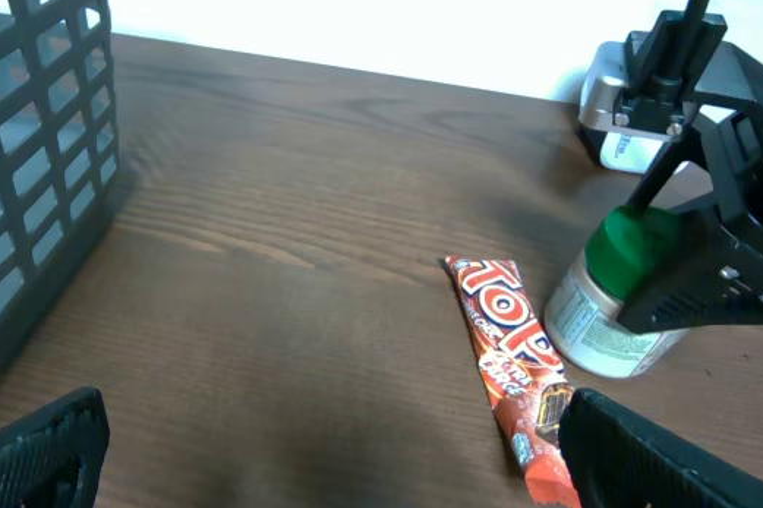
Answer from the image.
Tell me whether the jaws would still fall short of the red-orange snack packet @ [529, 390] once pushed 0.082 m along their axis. yes
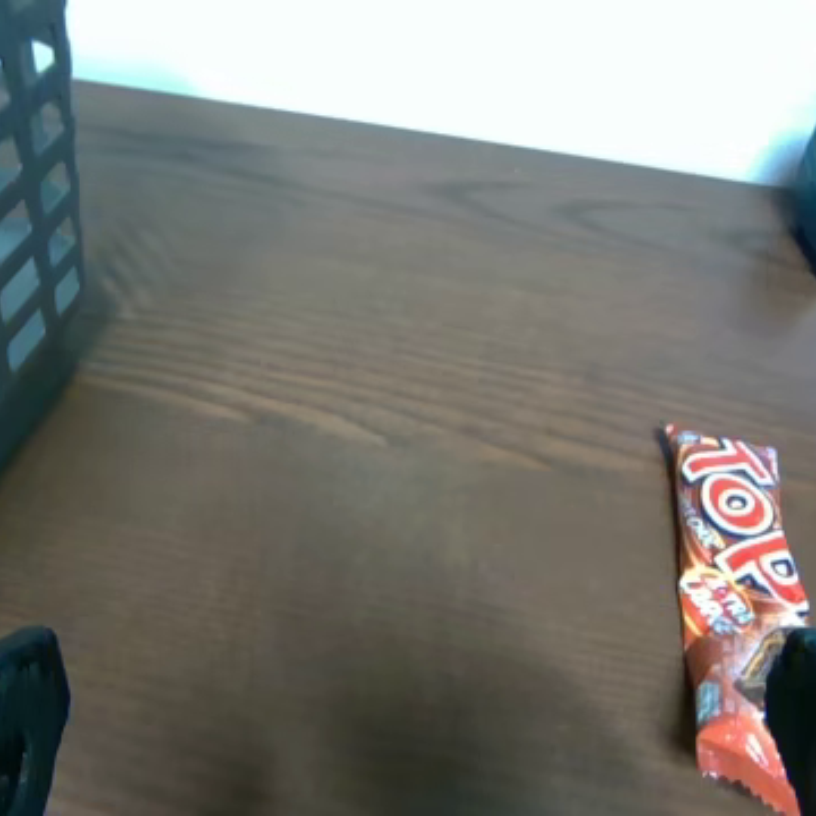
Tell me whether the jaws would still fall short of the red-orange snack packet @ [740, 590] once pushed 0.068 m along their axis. yes
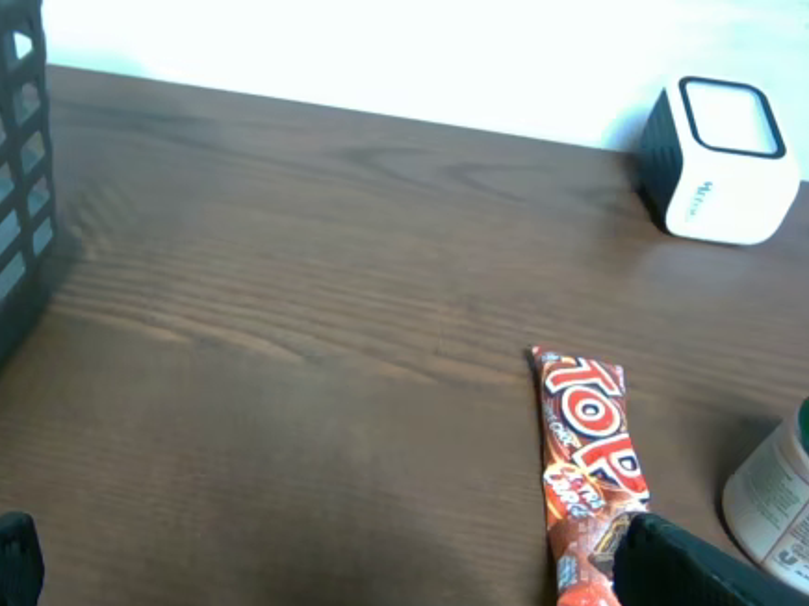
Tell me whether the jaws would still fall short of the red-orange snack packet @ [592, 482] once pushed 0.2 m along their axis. no
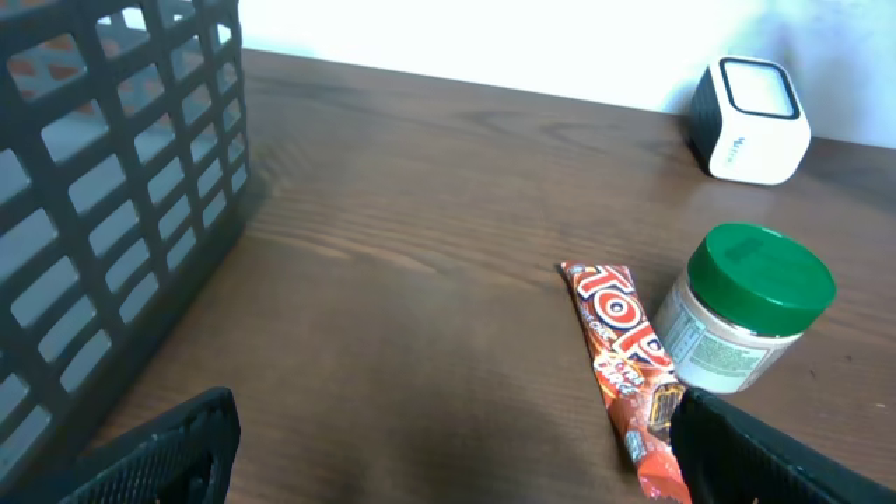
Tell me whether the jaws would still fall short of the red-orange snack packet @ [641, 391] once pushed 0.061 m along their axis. yes
